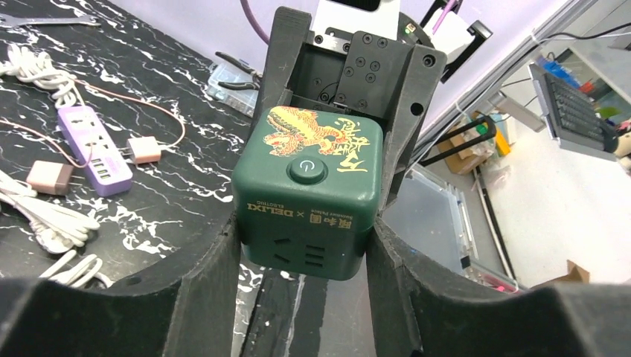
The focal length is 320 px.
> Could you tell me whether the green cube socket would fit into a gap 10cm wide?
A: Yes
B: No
A
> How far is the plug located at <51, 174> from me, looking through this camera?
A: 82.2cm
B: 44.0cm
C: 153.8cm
B
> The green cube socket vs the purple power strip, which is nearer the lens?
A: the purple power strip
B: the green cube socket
B
